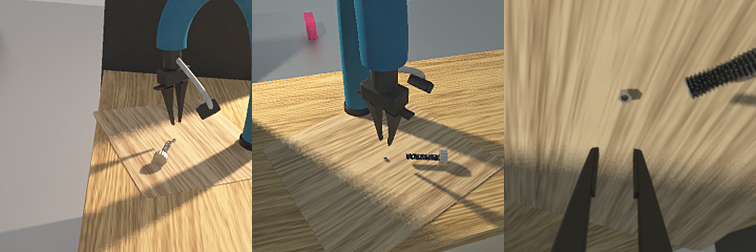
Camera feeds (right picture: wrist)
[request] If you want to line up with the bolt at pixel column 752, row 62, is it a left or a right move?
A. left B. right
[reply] B
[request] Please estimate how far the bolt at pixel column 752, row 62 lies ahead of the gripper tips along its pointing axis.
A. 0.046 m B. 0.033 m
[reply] B
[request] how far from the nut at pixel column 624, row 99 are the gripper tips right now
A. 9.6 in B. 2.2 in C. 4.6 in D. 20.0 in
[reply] B
